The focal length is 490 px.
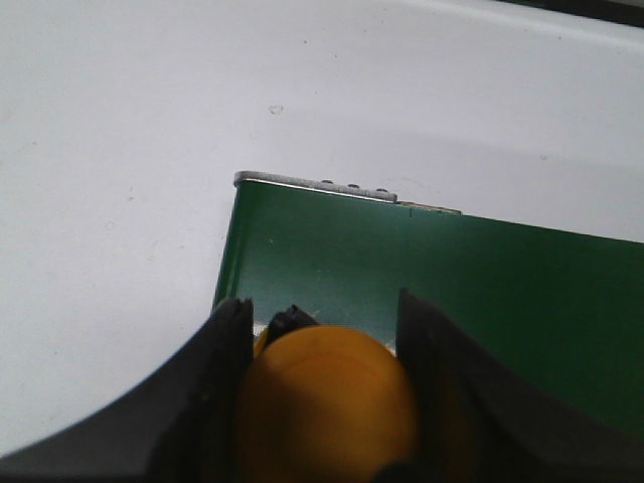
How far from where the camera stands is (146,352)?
28.3cm

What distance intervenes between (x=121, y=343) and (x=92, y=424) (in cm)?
23.2

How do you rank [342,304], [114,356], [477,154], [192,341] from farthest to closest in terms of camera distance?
[477,154] → [114,356] → [342,304] → [192,341]

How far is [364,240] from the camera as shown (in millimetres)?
237

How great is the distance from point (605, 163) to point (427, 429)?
297mm

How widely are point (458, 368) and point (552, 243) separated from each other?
179mm

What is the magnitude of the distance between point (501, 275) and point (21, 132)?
11.65 inches

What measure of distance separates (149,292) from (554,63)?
1.027 feet

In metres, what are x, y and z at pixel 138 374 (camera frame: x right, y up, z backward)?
(-0.104, -0.087, -0.279)

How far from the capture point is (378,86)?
1.112 feet

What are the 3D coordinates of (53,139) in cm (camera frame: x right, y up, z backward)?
(-16.9, 5.0, -31.2)

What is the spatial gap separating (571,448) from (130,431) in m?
0.06

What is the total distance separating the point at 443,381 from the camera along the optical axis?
0.303 ft

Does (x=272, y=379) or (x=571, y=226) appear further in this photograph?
(x=571, y=226)

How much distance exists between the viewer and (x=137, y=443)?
6.4 cm

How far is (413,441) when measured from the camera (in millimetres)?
103

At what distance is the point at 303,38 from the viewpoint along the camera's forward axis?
34.5 cm

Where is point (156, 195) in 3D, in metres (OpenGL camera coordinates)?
(-0.103, 0.015, -0.307)

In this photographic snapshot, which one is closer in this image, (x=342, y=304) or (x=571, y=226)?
(x=342, y=304)

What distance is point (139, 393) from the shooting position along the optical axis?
0.08 meters

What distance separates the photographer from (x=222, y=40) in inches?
13.39

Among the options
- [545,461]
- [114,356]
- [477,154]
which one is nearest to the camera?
[545,461]

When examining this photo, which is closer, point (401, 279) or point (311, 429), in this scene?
point (311, 429)
